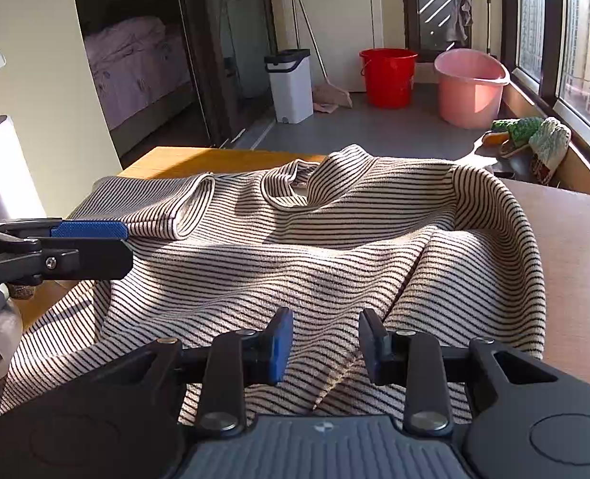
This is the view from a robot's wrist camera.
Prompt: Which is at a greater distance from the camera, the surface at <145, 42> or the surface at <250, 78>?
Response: Comparing the surface at <250, 78> and the surface at <145, 42>, the more distant object is the surface at <250, 78>.

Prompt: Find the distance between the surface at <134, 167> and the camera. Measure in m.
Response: The surface at <134, 167> has a depth from the camera of 0.47 meters.

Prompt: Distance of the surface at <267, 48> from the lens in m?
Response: The scene depth at the surface at <267, 48> is 2.14 meters.

